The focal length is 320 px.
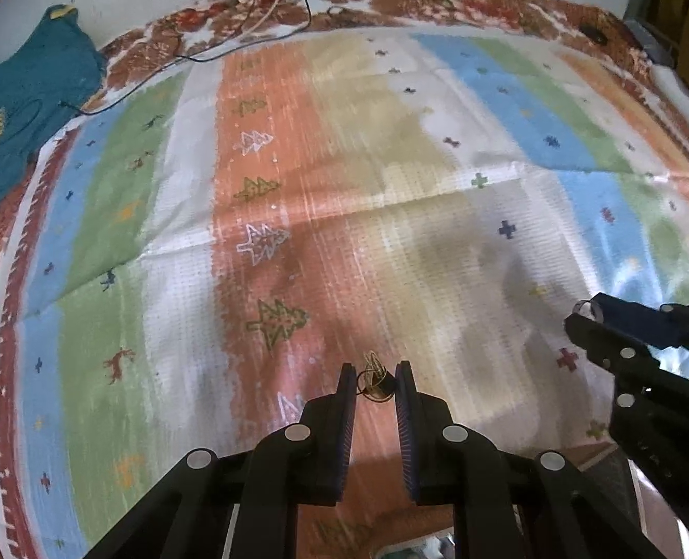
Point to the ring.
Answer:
[588, 307]

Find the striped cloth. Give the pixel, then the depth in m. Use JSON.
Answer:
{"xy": [421, 202], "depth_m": 0.251}

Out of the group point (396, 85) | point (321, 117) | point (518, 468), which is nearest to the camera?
point (518, 468)

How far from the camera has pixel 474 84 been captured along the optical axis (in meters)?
0.348

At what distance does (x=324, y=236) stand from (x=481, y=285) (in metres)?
0.122

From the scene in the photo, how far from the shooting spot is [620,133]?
1.063 ft

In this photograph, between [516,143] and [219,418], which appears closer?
[219,418]

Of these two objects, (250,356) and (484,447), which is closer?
(484,447)

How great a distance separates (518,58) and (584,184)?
1.124 ft

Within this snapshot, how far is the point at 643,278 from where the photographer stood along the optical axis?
0.212m

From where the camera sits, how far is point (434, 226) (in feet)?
0.789

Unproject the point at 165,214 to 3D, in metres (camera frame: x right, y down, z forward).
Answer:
(-0.167, -0.062, 0.260)

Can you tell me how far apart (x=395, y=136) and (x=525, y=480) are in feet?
0.991

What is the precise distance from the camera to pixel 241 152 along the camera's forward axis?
29.2cm

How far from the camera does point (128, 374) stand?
0.193m

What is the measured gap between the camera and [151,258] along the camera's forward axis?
23.5 cm

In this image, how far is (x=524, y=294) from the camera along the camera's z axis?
0.211 meters

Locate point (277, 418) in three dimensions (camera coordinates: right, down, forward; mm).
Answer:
(-42, 83, 178)

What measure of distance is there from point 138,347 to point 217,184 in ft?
0.523

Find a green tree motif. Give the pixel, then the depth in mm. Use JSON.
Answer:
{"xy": [277, 320], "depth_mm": 211}
